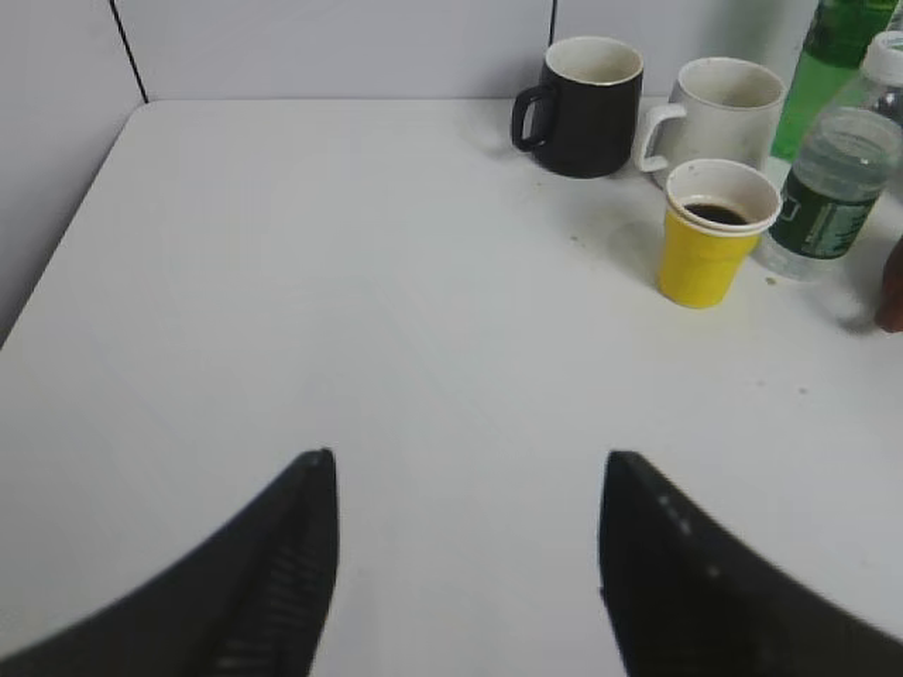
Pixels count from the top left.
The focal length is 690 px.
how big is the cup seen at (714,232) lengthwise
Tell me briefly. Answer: 10.0 cm, roughly.
